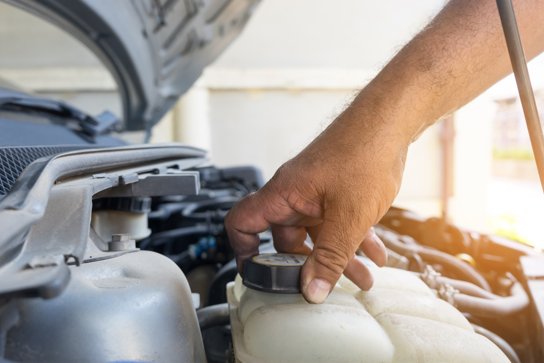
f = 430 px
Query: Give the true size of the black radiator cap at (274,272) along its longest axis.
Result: 5.1 centimeters.
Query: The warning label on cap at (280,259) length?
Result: 5.2 centimeters.
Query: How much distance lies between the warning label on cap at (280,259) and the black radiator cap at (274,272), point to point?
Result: 4.0 centimeters.
